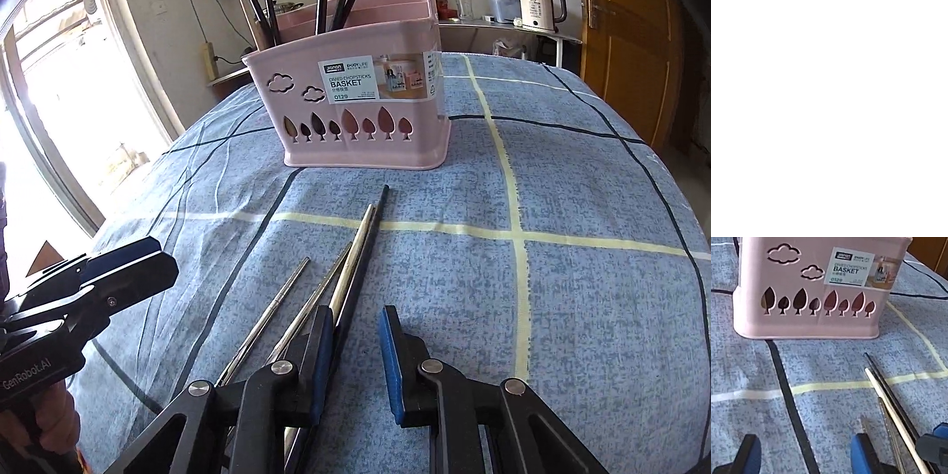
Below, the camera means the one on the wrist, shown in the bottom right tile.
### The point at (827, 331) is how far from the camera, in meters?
The camera is 0.265 meters from the point at (827, 331).

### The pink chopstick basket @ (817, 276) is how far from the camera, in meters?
The camera is 0.225 meters from the pink chopstick basket @ (817, 276).

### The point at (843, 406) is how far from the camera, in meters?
The camera is 0.203 meters from the point at (843, 406).

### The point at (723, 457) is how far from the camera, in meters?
The camera is 0.148 meters from the point at (723, 457).

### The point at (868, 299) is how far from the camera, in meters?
The camera is 0.257 meters from the point at (868, 299).

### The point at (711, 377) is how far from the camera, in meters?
The camera is 0.192 meters from the point at (711, 377).

